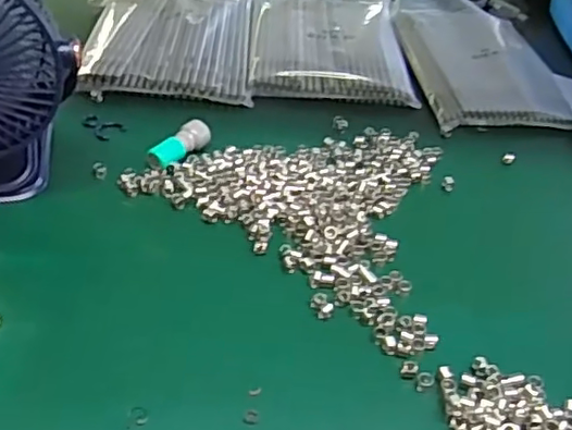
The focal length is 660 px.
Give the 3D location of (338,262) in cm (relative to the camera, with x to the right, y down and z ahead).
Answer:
(4.1, 3.7, 50.2)

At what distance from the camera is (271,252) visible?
0.515m

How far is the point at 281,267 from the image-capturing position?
1.654ft

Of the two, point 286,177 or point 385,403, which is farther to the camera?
point 286,177

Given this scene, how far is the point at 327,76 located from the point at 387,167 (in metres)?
0.167

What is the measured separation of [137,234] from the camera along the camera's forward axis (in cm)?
52.9

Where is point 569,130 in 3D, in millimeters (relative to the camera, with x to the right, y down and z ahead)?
(315, -95, 704)

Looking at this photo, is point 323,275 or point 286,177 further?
point 286,177

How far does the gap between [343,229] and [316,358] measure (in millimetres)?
126

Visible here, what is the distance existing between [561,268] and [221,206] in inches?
11.83

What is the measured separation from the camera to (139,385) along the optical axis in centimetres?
41.2

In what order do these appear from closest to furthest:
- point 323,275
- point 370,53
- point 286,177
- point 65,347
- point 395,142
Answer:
point 65,347 → point 323,275 → point 286,177 → point 395,142 → point 370,53

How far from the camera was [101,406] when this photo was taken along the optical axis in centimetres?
40.2

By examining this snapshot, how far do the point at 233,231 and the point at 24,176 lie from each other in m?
0.174

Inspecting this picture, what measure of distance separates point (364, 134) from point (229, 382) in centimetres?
32.9

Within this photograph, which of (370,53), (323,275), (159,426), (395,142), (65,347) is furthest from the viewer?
(370,53)

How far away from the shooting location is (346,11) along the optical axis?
0.882 m

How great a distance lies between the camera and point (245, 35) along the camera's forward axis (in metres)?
0.800

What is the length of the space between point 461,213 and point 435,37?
1.108 ft

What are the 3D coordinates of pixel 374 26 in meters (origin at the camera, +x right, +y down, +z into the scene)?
(0.116, -0.245, 0.854)

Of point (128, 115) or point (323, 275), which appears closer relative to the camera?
point (323, 275)

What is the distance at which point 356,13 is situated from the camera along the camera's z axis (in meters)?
0.881

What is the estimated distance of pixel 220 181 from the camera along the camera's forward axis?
0.579m
